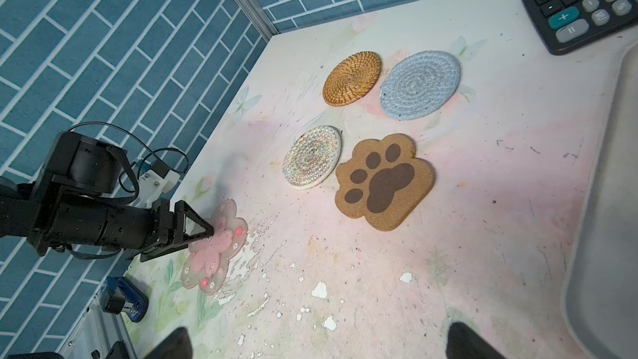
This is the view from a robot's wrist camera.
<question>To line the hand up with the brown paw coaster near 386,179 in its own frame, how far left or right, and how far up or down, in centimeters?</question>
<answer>Right 8.9 centimetres, down 4.9 centimetres.</answer>
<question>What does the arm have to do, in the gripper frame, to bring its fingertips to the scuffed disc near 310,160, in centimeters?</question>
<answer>Left 0.3 centimetres, down 6.3 centimetres, forward 32.7 centimetres.</answer>
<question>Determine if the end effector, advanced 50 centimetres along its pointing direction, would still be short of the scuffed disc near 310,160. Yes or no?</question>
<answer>No.</answer>
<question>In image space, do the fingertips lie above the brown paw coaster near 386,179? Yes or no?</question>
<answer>No.</answer>
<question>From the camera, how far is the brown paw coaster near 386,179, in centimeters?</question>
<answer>About 32.1 centimetres.</answer>
